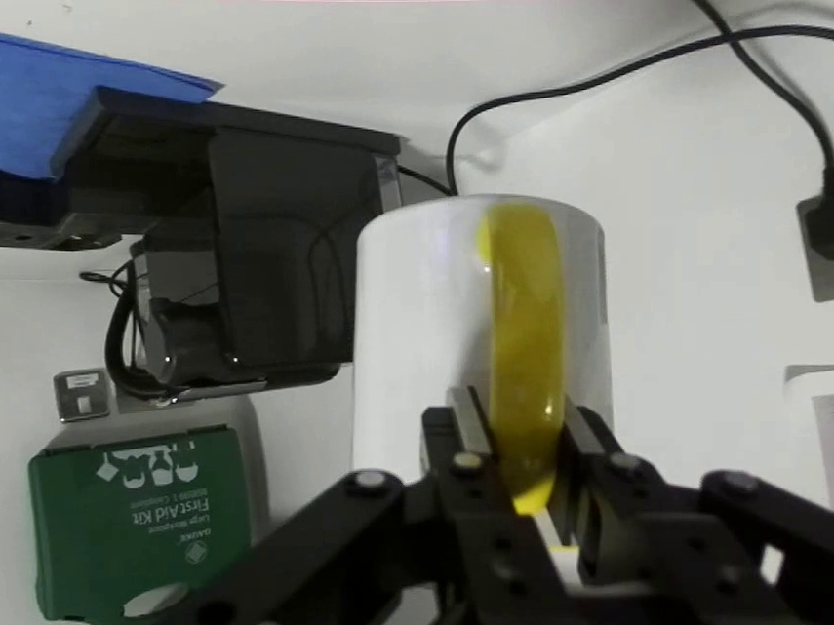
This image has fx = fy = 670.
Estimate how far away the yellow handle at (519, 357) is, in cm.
14.9
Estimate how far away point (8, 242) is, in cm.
75.2
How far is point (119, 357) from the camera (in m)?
1.127
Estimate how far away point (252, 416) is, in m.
1.358
